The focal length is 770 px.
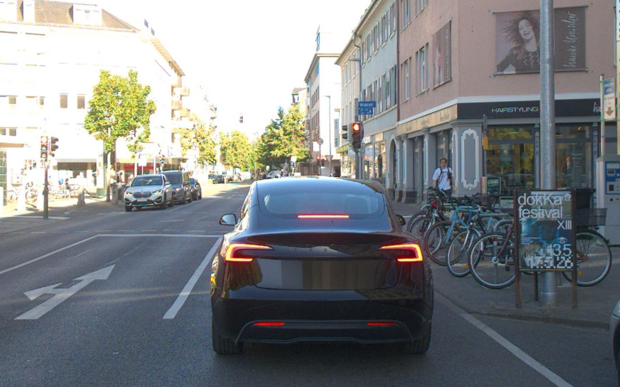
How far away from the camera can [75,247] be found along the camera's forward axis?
1614cm

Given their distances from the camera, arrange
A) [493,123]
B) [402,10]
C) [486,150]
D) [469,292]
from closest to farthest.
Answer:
[469,292] → [493,123] → [486,150] → [402,10]

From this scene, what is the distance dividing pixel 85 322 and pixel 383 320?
3.56 meters

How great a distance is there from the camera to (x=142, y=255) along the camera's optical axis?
1425cm

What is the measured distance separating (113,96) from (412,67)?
1749 centimetres

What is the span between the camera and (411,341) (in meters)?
6.23

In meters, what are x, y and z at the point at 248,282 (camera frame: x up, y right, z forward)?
(-0.64, -0.46, 5.77)

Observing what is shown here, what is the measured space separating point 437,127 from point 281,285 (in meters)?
25.9

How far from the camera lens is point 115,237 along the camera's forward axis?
729 inches

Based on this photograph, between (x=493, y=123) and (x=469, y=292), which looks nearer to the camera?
(x=469, y=292)

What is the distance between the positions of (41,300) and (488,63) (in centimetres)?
2112

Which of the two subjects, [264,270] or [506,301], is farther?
[506,301]

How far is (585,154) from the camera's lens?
26313mm

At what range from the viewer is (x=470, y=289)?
10034mm

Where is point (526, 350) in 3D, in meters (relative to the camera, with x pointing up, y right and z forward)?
(-1.29, 1.86, 6.68)

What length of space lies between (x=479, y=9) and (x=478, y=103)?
3162 mm

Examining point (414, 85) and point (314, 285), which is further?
point (414, 85)

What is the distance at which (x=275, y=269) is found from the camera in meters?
5.78

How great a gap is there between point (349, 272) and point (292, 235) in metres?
0.50

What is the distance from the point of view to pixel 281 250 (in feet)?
19.1

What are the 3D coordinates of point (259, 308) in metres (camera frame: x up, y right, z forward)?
(-0.81, -0.37, 5.72)

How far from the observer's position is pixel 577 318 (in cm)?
800

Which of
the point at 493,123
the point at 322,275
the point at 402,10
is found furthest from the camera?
the point at 402,10
